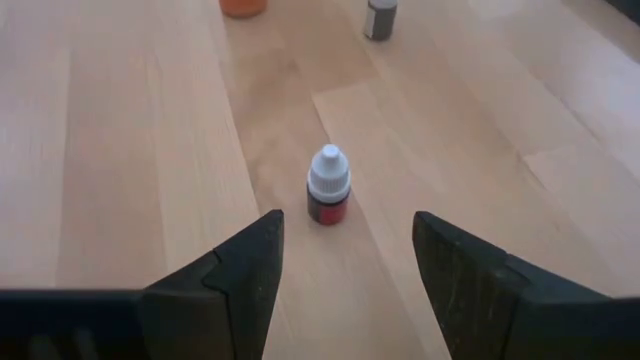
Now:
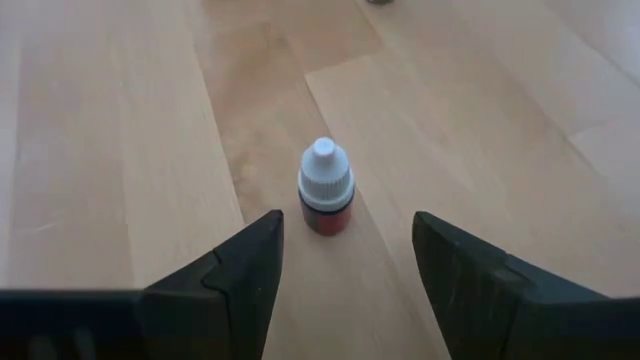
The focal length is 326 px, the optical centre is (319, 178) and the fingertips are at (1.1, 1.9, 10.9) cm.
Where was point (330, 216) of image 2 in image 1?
[331, 208]
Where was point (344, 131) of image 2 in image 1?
[343, 143]
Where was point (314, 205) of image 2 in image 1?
[319, 197]
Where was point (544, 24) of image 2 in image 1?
[509, 66]
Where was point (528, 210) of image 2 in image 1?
[487, 212]
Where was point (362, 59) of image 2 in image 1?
[360, 85]
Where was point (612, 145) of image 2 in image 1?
[557, 166]
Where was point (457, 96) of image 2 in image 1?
[436, 119]
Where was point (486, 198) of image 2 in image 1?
[454, 201]
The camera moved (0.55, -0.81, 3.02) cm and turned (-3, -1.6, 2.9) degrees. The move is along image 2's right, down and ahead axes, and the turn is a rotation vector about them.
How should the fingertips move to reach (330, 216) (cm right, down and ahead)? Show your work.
Match in image 1: (331, 208)
Lens distortion: small
Corrected for the turn = (331, 208) rotated by (3, 1.6, -2.9) degrees = (341, 190)
Disparity in y = 190 − 216 = -26 px
Pixels from centre = 190 − 178 = 12 px
Depth = (focal length × move down − pixels from centre × move ahead) / disparity = (326 × (-0.81) − 12 × 3.02) / (-26) = (-264.06 − 36.24) / (-26) = -300.3 / (-26) = 11.6 cm
Right of the camera = (x − centre x) × depth / focal length = (330 − 319) × 11.6 / 326 = 0.4 cm
Down from the camera = (y − centre y) × depth / focal length = (216 − 178) × 11.6 / 326 = 1.4 cm
Offset = (right, down, depth) − fingertips = (0.4, 1.4, 11.6) − (1.1, 1.9, 10.9) = (-0.7, -0.5, 0.7) cm
Between the fingers? maybe
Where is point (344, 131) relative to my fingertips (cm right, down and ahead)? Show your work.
Match in image 1: (343, 143)
Lens distortion: small
Corrected for the turn = (343, 143) rotated by (3, 1.6, -2.9) degrees = (350, 124)
Disparity in y = 124 − 131 = -7 px, too small to triangulate
Estimated depth ≈ 14.7 cm
Right of the camera = (x − centre x) × depth / focal length = (344 − 319) × 14.7 / 326 = 1.1 cm
Down from the camera = (y − centre y) × depth / focal length = (131 − 178) × 14.7 / 326 = -2.1 cm
Offset = (right, down, depth) − fingertips = (1.1, -2.1, 14.7) − (1.1, 1.9, 10.9) = (0.0, -4.0, 3.8) cm
Between the fingers? no
